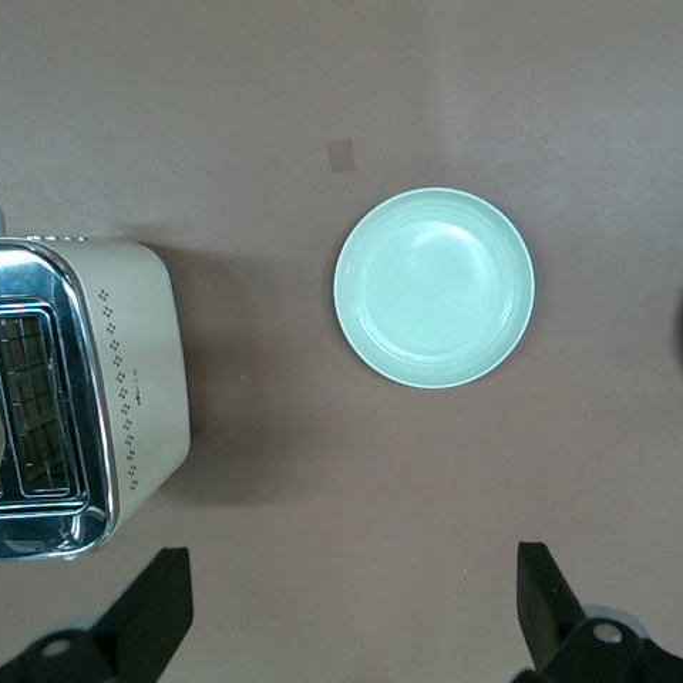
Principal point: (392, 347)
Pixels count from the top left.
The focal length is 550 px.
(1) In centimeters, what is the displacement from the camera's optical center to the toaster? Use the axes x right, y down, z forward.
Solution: [-23.5, -2.0, 39.5]
